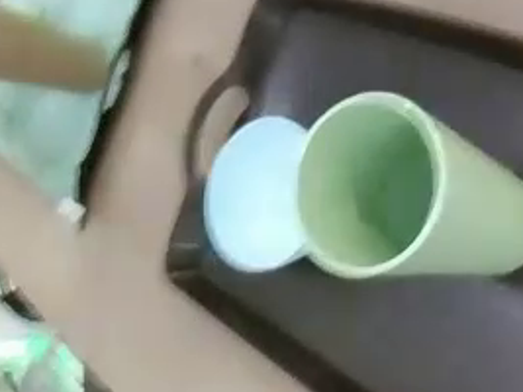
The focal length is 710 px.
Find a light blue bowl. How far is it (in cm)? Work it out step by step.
Position in the image: (251, 189)
Endpoints: (253, 271), (256, 120)
Span in pixels = √((256 − 253)² + (271 − 120)²) = 151 px
Physical span ≈ 11.3 cm
Depth = focal length × physical span / span in pixels = 710 × 11.3 / 151 = 53.1 cm
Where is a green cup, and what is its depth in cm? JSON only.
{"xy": [402, 198], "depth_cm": 41.1}
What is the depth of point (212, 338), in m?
0.62
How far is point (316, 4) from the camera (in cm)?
55.9
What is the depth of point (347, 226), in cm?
37.5
